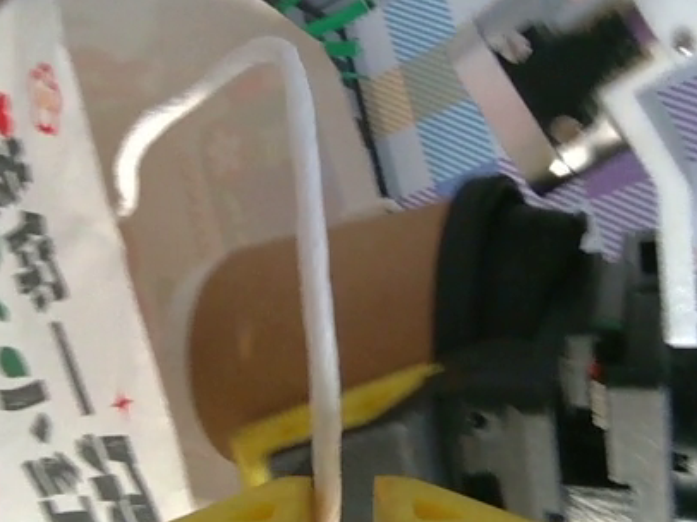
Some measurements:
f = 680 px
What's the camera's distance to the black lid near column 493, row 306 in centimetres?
around 14.4 cm
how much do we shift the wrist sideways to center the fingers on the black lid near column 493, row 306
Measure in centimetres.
right by 3.3 cm
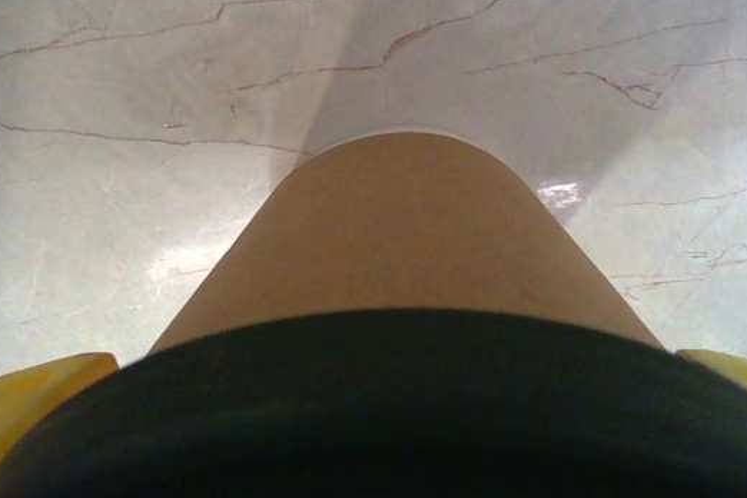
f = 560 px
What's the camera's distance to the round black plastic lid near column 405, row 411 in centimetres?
around 4.4 cm
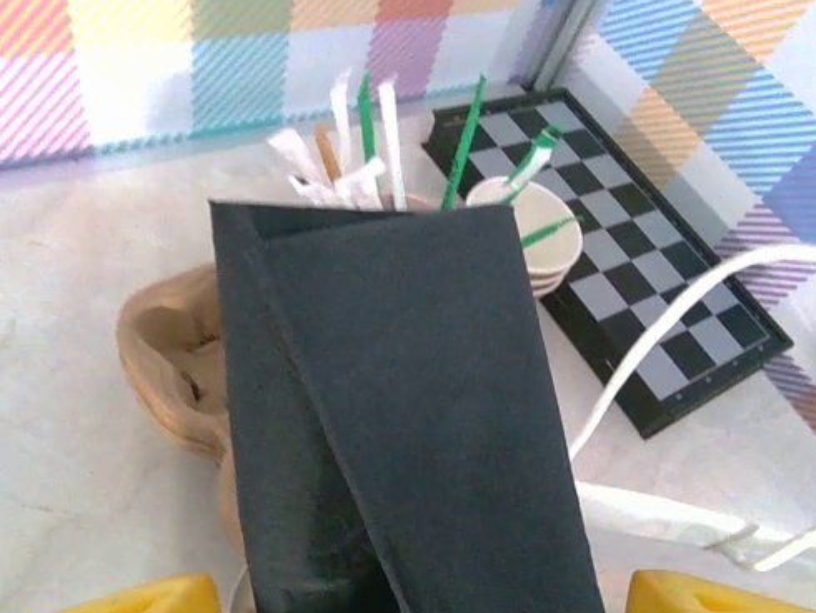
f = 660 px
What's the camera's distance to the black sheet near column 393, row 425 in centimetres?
around 11.3 cm
